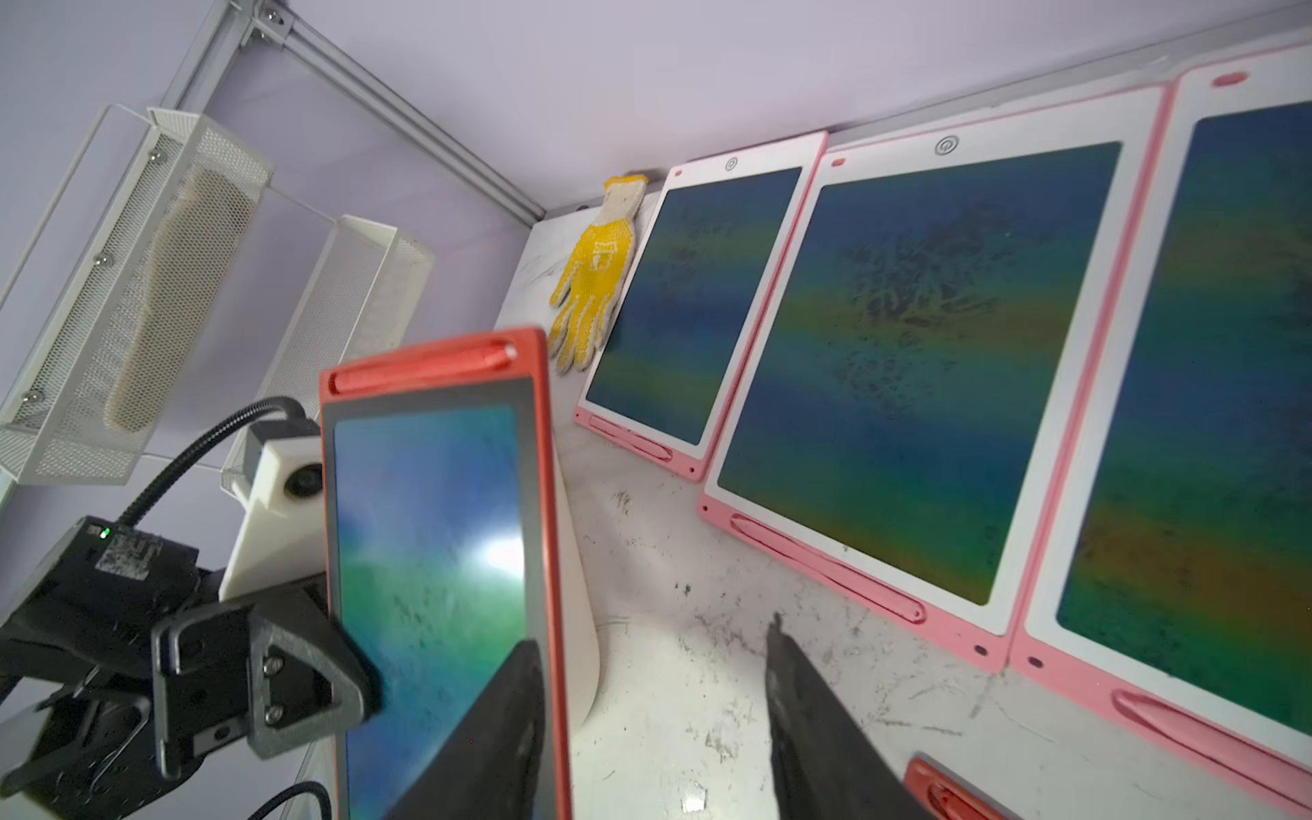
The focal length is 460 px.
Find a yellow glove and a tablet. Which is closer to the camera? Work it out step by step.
Yellow glove: at (598, 260), depth ≈ 55.2 cm
Tablet: at (667, 368), depth ≈ 41.7 cm
Comparison: 41.7 < 55.2
Answer: tablet
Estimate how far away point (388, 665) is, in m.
0.20
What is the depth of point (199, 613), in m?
0.21
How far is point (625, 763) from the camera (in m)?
0.32
